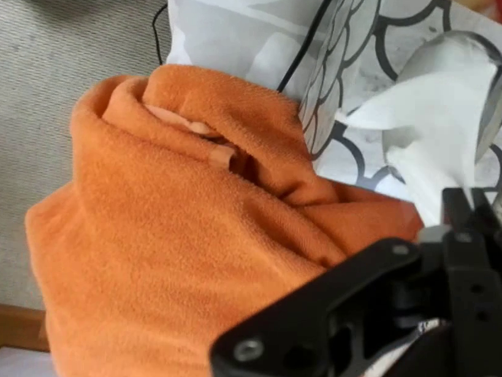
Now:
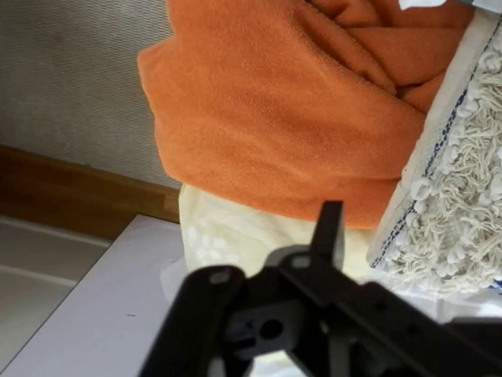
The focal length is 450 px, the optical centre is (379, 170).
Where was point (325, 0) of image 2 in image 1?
[278, 183]
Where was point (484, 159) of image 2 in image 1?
hidden
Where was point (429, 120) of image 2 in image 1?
hidden
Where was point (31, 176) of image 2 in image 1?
out of view
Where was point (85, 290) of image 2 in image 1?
out of view
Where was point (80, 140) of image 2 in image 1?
out of view
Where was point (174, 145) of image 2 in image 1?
[76, 351]
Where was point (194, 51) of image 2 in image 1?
[112, 243]
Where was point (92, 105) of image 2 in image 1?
out of view
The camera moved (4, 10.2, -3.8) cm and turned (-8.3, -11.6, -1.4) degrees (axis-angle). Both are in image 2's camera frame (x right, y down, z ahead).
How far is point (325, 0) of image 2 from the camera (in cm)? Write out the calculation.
Match in image 1: (278, 183)
Lens distortion: small
With the camera's turn undone = (278, 183) rotated by (8.3, 11.6, 1.4) degrees = (371, 117)
Disparity in y = 117 - 0 = 117 px
Pixels from centre = 117 - 170 = -53 px
Depth = (focal length * move down - pixels from centre * move ahead) / disparity = (450 * 10.2 - (-53) * (-3.8)) / 117 = (4590 - 201.4) / 117 = 4388.6 / 117 = 37.5 cm
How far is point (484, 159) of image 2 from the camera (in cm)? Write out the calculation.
Match in image 1: hidden, so can't triangulate
Estimated depth ≈ 34.8 cm
